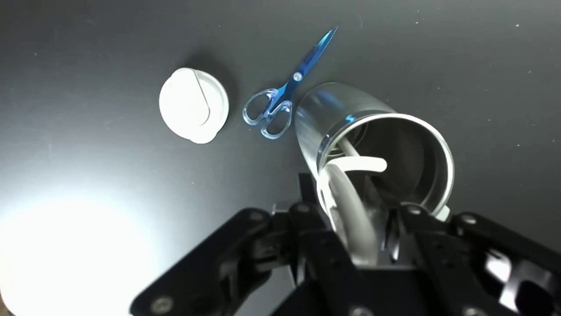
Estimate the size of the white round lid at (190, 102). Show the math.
Actual size ≈ 8.7 cm
Edge pixels: (162, 87), (224, 122)
Size in the image = √((224 − 162)² + (122 − 87)²) = 71 px
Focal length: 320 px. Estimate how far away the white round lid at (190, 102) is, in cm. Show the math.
Depth = focal length × actual size ÷ size in the image = 320 × 8.7 ÷ 71 = 39.2 cm
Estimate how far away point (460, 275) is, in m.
0.083
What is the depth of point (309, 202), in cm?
13.3
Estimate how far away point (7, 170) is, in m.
0.446
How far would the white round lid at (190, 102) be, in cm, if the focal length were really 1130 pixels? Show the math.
Depth = focal length × actual size ÷ size in the image = 1130 × 8.7 ÷ 71 = 138.5 cm
